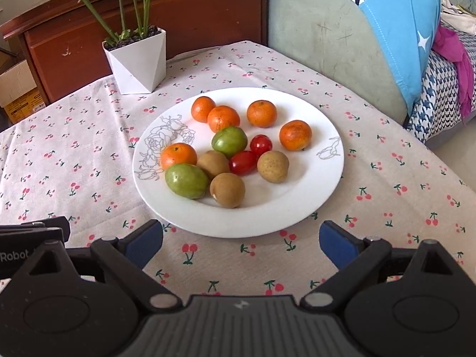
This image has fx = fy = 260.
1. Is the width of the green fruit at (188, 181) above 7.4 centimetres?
No.
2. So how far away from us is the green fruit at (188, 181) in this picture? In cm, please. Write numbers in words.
Twenty centimetres.
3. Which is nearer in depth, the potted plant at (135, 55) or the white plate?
The white plate.
